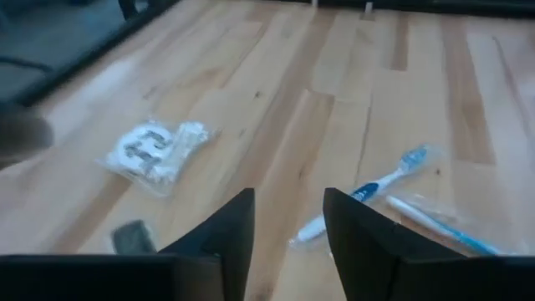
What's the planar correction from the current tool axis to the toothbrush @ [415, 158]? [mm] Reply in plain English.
Shift 140 mm right and 45 mm down.
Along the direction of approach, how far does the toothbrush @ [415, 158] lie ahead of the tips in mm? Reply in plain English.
Approx. 165 mm.
